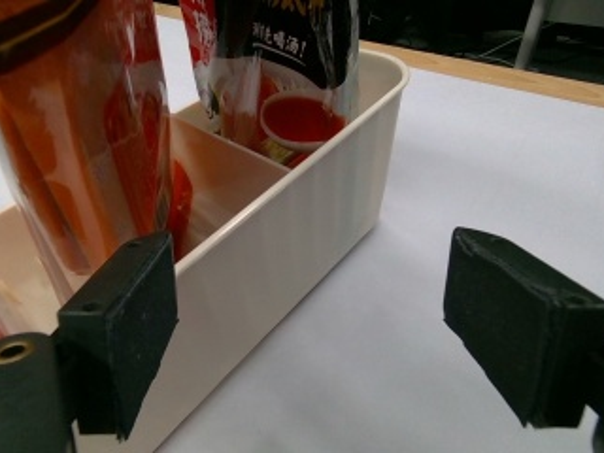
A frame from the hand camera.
Camera distance of the spot at pixel (65, 274)?
0.095 meters
Next, the distance between the spot at pixel (453, 174) and the spot at pixel (325, 40).
0.162 meters
What's the depth to the spot at pixel (363, 100)?
0.213 meters
